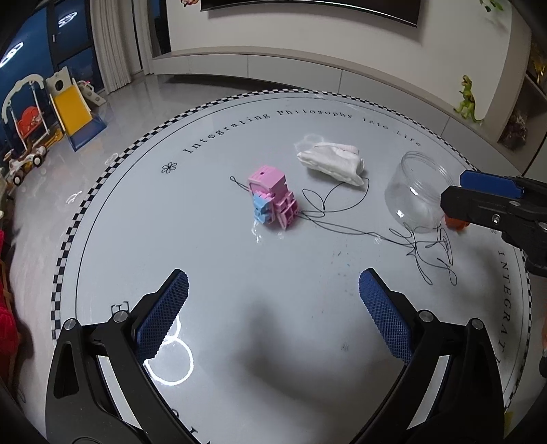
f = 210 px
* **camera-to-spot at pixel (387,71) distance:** 970 mm
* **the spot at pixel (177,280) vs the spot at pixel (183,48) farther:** the spot at pixel (183,48)
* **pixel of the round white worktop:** (136,239)
